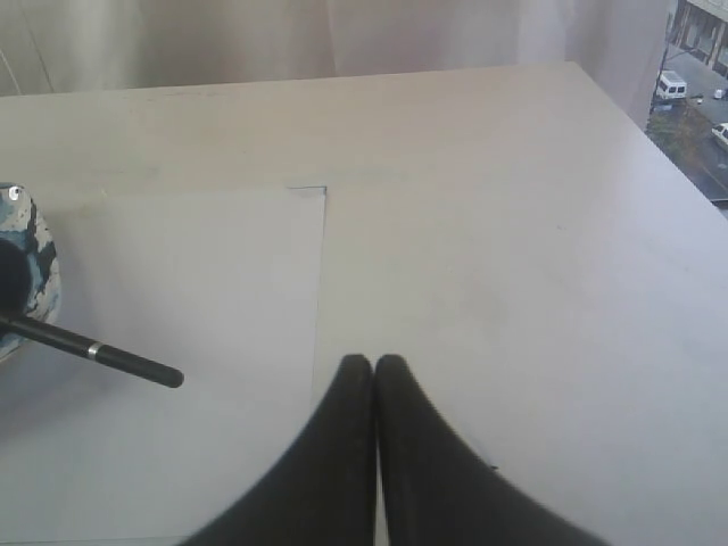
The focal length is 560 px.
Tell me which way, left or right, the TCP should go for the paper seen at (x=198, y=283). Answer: left
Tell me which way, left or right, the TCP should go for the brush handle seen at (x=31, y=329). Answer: left
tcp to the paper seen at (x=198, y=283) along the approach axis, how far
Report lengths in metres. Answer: 0.262 metres
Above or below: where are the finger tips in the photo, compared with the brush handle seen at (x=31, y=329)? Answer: below
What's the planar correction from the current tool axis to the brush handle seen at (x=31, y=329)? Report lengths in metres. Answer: 0.179 metres left, then 0.074 metres down
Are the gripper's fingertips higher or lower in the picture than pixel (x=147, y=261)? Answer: lower
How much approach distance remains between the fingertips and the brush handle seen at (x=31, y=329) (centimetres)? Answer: 17.3 centimetres
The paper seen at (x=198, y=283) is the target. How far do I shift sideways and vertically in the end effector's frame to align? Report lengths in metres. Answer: 0.114 metres left, then 0.087 metres down
